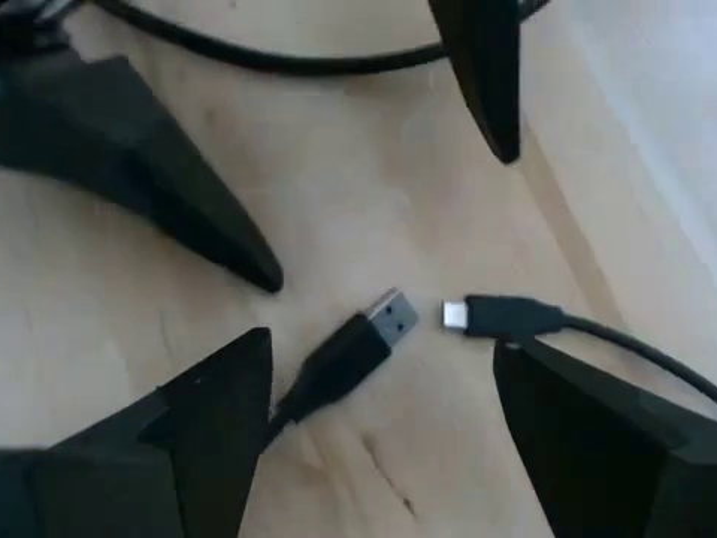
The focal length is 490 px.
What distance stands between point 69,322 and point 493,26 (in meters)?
0.125

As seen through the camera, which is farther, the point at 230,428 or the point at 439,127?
the point at 439,127

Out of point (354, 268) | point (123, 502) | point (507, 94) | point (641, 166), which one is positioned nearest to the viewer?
point (123, 502)

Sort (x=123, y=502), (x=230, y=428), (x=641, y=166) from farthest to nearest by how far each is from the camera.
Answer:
(x=641, y=166) → (x=230, y=428) → (x=123, y=502)

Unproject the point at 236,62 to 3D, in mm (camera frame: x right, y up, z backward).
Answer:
(-38, 65, -151)

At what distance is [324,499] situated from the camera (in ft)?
0.416

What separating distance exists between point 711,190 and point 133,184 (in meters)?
0.184

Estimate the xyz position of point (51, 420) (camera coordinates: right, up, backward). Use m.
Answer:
(-0.078, -0.039, -0.120)

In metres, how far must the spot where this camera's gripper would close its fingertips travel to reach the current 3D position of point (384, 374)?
0.030

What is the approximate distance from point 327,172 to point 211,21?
0.063 m

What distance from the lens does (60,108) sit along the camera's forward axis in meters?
0.088

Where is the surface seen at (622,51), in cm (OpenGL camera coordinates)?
(9.6, 7.9, -17.9)

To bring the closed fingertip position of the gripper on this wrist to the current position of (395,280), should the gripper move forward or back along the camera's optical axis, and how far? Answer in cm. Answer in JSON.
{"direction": "forward", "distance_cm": 3.5}

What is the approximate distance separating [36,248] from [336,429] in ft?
0.314

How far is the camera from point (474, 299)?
0.142 m

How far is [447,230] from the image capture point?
0.495 ft

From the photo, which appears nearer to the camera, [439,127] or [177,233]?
[177,233]

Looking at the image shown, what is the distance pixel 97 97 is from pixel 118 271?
50 mm

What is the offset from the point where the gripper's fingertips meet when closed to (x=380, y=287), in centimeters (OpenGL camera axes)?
(0.0, 1.3, -3.4)

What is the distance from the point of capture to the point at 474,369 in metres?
0.142

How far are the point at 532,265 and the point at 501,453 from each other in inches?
2.24

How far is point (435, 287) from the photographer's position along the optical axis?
0.146 meters

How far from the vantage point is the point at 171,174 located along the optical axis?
0.107m

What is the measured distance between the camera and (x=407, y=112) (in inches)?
6.24

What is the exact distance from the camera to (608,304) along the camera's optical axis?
6.08 inches

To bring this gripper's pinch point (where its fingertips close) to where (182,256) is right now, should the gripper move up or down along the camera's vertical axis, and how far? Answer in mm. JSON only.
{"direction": "up", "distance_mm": 22}

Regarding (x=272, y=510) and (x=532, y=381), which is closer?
(x=532, y=381)
